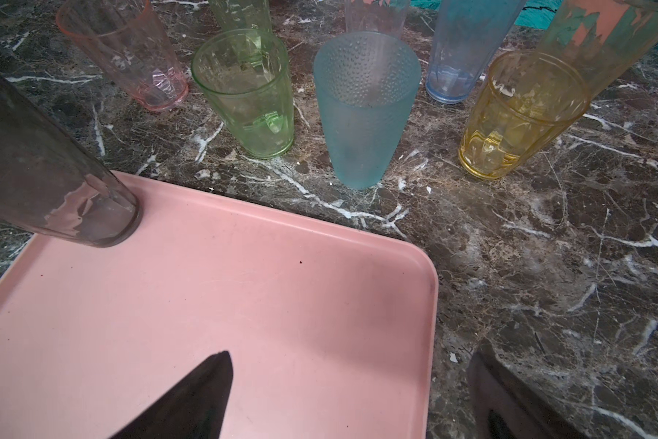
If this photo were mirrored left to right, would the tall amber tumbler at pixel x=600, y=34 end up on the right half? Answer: no
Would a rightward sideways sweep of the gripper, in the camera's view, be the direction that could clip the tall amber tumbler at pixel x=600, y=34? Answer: yes
